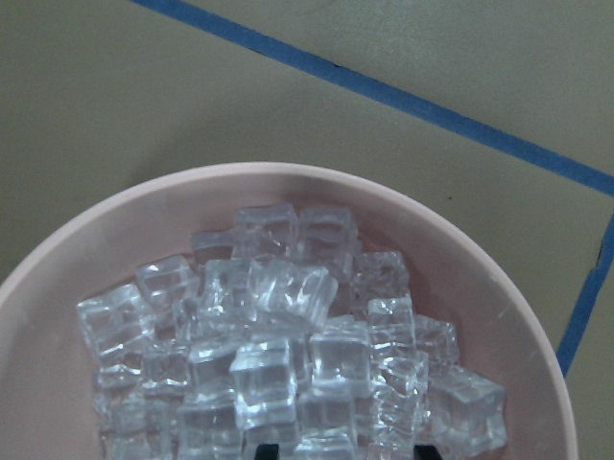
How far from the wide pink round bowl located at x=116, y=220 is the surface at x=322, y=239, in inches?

2.9 inches.

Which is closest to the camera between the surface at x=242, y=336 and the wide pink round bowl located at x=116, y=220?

The wide pink round bowl located at x=116, y=220.

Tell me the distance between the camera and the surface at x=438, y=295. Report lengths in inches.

7.3 inches.

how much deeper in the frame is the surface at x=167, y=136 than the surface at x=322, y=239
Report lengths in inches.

2.3 inches.

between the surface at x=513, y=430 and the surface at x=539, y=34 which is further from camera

The surface at x=539, y=34.

